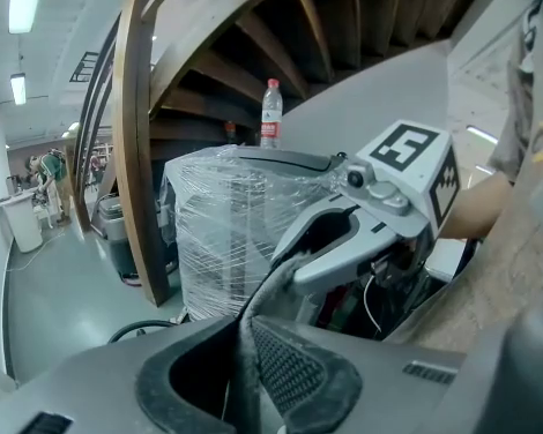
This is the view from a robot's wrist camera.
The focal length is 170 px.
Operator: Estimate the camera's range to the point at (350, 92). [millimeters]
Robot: 1327 mm.
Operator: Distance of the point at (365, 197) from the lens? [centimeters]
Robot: 17 cm.
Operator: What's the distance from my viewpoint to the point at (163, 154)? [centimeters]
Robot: 108 cm.
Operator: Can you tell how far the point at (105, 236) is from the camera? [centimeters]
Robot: 94 cm.
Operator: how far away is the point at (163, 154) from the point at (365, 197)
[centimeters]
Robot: 133 cm.
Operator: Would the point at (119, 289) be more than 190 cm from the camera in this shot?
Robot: No.
